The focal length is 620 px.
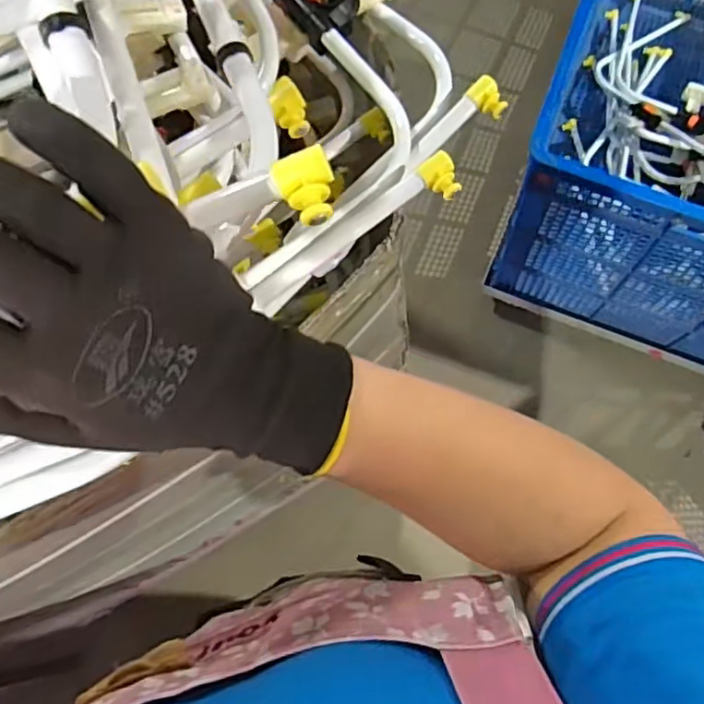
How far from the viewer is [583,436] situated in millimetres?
1521

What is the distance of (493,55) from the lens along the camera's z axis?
1787mm

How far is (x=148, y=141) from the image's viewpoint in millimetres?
351

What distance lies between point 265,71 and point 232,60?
151 millimetres

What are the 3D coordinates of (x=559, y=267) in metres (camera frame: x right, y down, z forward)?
(0.436, -0.181, 1.254)

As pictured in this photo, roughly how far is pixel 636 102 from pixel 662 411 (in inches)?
30.53

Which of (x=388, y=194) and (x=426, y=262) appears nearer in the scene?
(x=388, y=194)

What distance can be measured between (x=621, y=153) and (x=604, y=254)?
524 mm

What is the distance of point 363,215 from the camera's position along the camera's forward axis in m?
0.478

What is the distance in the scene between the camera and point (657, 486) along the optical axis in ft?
4.571

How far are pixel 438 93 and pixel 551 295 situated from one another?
937 millimetres

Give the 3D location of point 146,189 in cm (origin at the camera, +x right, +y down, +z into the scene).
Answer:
(-7.2, -5.9, 22.1)

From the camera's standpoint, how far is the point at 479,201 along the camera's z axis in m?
1.673

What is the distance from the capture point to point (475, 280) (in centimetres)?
159.9

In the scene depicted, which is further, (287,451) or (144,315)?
(287,451)

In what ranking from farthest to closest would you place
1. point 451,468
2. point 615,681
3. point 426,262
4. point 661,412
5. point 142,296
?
point 426,262, point 661,412, point 451,468, point 615,681, point 142,296

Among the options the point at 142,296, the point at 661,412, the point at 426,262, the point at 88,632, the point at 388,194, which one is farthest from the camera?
the point at 426,262

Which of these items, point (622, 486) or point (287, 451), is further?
point (622, 486)

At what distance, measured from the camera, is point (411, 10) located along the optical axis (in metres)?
2.114

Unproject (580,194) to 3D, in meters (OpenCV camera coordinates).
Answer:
(0.380, -0.263, 0.977)

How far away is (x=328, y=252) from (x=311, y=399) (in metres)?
0.243

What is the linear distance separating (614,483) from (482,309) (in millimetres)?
1318

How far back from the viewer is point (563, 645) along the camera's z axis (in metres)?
0.268
